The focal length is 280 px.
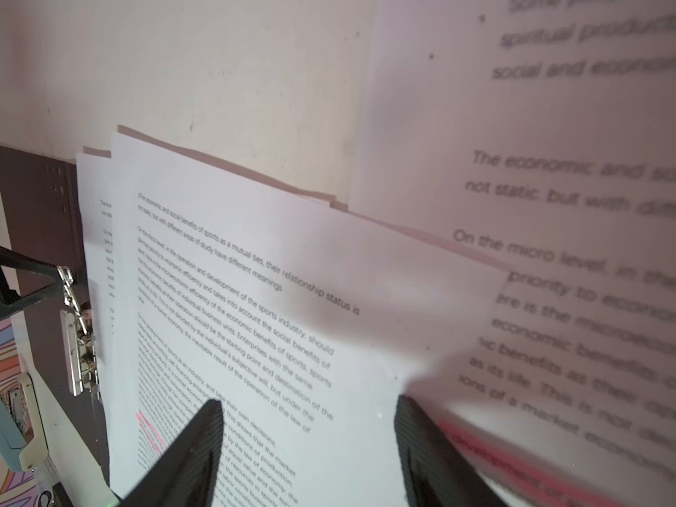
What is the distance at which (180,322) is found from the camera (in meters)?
0.156

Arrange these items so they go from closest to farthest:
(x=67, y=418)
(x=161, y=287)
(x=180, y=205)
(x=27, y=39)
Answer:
1. (x=180, y=205)
2. (x=161, y=287)
3. (x=27, y=39)
4. (x=67, y=418)

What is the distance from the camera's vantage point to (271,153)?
0.106 m

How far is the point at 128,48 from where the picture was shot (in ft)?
0.458

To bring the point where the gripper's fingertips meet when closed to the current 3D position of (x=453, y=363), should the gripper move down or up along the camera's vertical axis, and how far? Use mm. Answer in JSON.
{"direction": "up", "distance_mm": 20}

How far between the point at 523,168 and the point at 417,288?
0.128ft

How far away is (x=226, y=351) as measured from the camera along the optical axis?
13.9 centimetres

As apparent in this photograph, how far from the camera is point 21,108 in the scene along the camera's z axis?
0.238 meters

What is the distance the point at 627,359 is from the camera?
0.231ft

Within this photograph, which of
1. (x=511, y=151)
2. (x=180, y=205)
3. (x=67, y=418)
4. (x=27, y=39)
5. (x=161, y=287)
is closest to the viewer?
(x=511, y=151)

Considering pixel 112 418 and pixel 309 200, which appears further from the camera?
pixel 112 418

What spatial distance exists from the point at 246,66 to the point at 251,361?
0.388 ft

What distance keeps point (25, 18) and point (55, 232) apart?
166mm

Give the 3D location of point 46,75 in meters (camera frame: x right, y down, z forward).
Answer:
(-0.229, -0.132, 0.197)

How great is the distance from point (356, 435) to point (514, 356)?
0.063 meters

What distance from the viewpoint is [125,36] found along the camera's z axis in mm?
139

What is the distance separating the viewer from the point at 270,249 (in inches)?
4.50

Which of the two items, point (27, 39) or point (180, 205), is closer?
point (180, 205)

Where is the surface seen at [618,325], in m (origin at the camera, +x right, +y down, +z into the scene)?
(0.061, 0.015, 0.070)

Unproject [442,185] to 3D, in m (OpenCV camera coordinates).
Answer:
(0.028, -0.017, 0.082)

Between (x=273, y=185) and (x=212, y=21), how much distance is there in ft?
0.222

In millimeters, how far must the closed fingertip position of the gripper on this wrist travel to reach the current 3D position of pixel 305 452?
45

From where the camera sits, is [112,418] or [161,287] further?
[112,418]

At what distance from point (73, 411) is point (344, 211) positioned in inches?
17.14

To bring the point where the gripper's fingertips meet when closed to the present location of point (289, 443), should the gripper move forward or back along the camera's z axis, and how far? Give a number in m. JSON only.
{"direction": "forward", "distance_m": 0.035}

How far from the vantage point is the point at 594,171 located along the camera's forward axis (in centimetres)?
6.7

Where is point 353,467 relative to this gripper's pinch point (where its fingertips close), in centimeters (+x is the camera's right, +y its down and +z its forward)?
(1.7, 2.8, 1.9)
